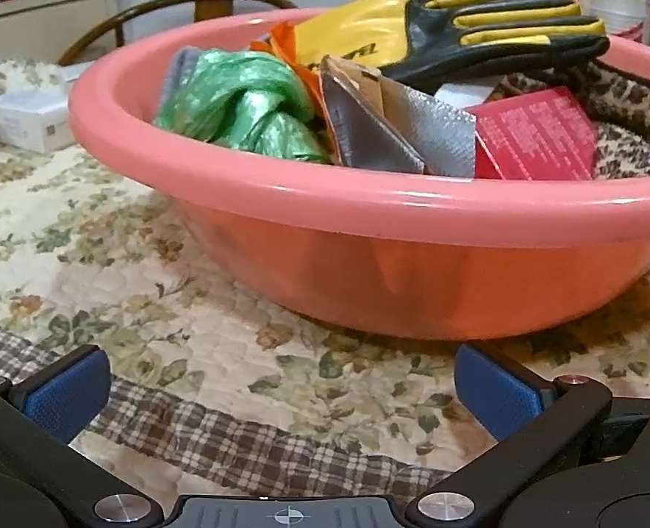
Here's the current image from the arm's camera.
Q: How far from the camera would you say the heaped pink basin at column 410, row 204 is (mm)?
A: The depth is 121mm.
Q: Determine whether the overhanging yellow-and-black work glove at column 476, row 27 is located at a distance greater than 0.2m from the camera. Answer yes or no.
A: Yes.
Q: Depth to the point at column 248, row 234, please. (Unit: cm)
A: It's about 17.8cm away.
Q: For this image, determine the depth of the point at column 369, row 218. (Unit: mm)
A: About 124mm from the camera.
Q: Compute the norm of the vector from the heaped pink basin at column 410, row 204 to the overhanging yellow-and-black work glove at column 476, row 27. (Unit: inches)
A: Close to 7.5in.
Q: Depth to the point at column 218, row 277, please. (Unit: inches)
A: The point at column 218, row 277 sits about 10.6in away.
